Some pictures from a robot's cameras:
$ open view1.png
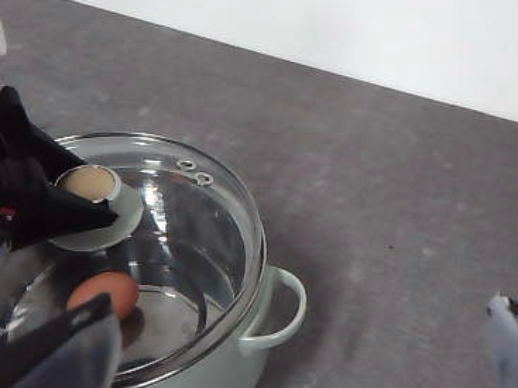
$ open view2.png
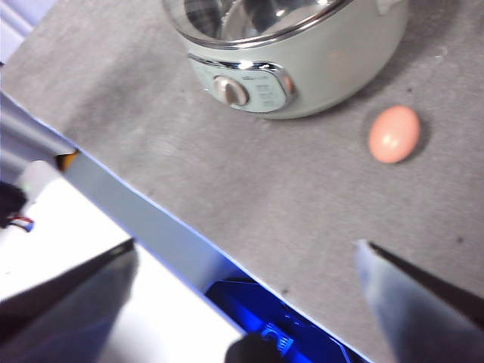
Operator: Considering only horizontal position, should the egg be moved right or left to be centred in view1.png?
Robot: right
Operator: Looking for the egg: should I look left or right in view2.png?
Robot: right
